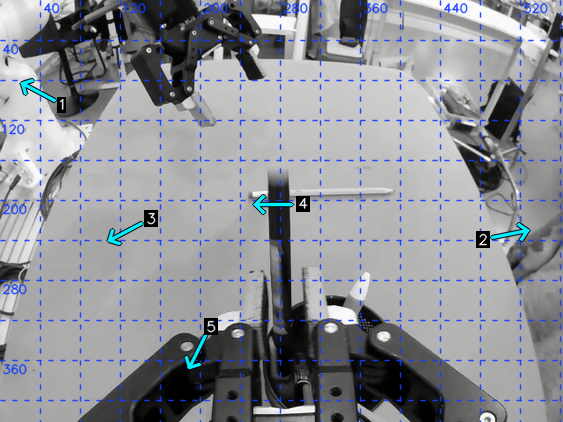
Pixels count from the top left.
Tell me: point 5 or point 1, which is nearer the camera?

point 5

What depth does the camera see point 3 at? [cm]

32.3 cm

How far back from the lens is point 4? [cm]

36.3 cm

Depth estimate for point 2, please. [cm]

141.8 cm

